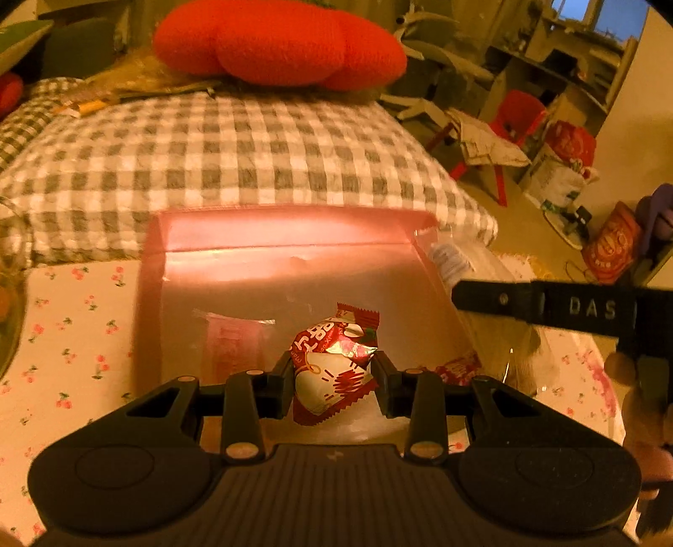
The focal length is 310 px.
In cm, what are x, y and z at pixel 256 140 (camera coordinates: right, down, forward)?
(-6.9, -13.1, 25.6)

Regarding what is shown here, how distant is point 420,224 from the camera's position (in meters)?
0.30

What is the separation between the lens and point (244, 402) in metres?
0.08

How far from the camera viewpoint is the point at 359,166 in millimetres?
279

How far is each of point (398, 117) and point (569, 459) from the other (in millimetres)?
1714

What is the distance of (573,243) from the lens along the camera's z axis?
1.18 metres

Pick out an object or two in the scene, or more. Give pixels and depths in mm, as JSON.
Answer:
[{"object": "pink wrapped bar", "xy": [234, 349], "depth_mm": 174}, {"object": "pink box", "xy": [286, 227], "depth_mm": 261}]

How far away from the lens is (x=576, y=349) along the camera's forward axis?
28.6cm

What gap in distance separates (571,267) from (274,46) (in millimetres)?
1376

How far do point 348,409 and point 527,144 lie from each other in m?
1.76

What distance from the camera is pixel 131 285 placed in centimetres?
21.2

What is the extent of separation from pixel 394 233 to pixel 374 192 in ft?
0.15

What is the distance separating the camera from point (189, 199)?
0.23m

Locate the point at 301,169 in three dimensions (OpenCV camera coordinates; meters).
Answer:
(-0.028, -0.101, 0.259)

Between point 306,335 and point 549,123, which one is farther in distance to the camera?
point 549,123

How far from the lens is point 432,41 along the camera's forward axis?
1.33 m

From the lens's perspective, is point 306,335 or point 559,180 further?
point 559,180

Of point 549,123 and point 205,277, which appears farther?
point 549,123
